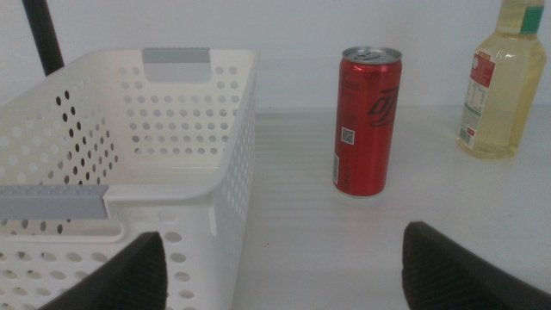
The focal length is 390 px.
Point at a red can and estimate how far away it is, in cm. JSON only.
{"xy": [370, 64], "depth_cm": 33.0}
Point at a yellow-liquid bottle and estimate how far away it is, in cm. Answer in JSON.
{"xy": [510, 54], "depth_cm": 42.4}
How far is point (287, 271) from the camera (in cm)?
34.1
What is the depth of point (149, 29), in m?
0.56
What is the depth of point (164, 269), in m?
0.12
